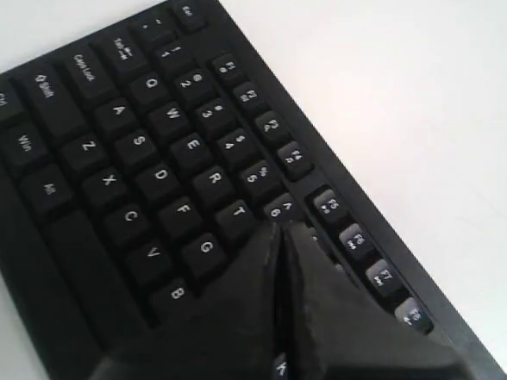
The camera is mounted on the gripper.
The planar move that aligns the end effector with the keyboard at (153,140) is two inches to the left and zero inches up.
